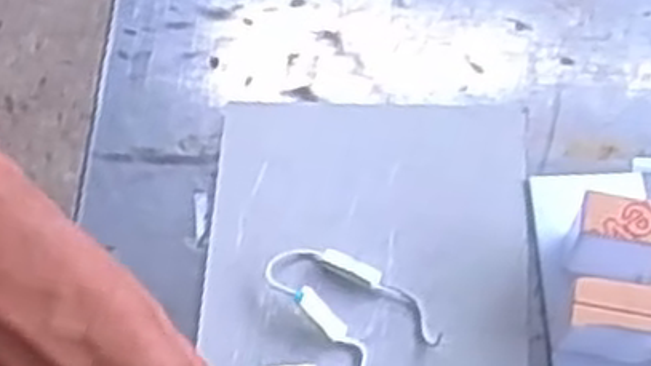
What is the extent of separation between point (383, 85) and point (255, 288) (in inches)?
4.54

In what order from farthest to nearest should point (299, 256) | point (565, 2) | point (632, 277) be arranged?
point (565, 2), point (299, 256), point (632, 277)

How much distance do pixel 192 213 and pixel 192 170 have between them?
0.021m

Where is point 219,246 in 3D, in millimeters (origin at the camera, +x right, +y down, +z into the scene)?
(-46, 28, 500)

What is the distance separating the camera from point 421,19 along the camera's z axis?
21.50 inches

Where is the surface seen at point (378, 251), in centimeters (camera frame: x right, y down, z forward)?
(2.3, 3.0, 48.8)

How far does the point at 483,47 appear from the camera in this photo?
0.536m

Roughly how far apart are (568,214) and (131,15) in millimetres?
232

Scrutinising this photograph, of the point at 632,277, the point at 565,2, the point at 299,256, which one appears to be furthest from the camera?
the point at 565,2

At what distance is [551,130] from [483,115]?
0.103 ft

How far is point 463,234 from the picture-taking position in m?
0.491

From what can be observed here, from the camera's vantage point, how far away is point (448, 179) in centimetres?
50.4

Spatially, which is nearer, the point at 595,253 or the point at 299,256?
the point at 595,253

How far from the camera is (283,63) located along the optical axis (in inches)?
21.24

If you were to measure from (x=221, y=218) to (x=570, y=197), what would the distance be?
15.3 centimetres

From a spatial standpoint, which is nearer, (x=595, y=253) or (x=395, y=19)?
(x=595, y=253)

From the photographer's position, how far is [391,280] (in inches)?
18.98

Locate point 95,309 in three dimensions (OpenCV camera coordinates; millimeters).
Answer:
(-63, 34, 312)

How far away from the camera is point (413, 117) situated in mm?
523

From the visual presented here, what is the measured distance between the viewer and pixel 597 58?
53.0 centimetres

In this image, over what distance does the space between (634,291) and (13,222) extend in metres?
0.236

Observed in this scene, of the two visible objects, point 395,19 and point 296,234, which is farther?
point 395,19

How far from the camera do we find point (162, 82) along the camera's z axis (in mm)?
544
